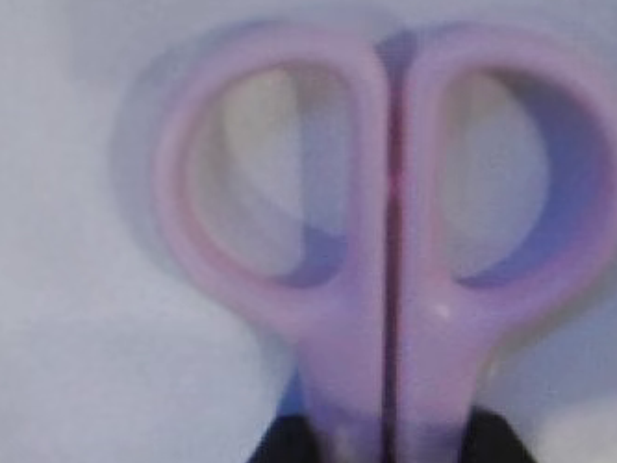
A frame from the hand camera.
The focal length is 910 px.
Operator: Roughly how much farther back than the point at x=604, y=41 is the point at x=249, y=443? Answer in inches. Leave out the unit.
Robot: 1.0
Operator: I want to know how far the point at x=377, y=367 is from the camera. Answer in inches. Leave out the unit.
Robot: 4.2
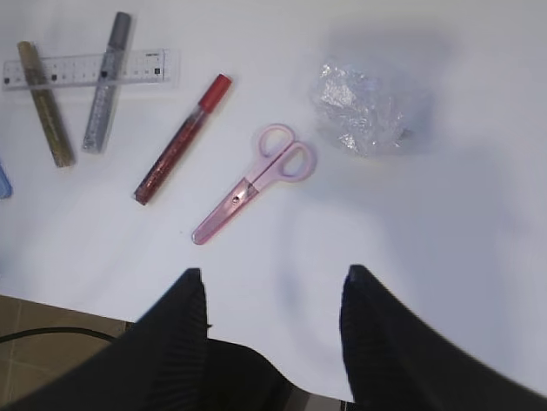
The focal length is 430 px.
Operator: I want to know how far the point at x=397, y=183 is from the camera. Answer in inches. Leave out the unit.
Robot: 13.1
